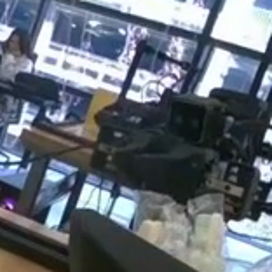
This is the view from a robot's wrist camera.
The range from the camera to pixel (65, 269) is 2.5 ft.
Pixel (28, 203) and pixel (53, 194) sit about 2.7 ft from each other.
The z-distance from the camera to pixel (218, 44) is 15.2 ft.
